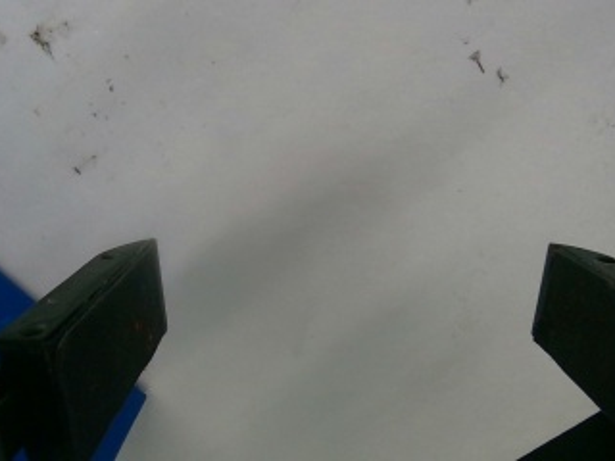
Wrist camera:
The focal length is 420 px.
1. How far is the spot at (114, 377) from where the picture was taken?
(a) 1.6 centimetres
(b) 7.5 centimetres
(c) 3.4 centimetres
(b)
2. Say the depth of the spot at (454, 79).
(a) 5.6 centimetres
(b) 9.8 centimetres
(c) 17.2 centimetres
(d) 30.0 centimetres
(c)
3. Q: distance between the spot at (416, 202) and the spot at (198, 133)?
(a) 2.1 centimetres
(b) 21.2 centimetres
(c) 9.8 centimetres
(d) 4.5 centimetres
(c)
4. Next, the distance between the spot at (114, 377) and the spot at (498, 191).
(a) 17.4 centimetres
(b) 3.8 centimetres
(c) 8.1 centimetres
(a)
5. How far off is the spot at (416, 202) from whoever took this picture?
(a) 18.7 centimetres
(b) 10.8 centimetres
(a)
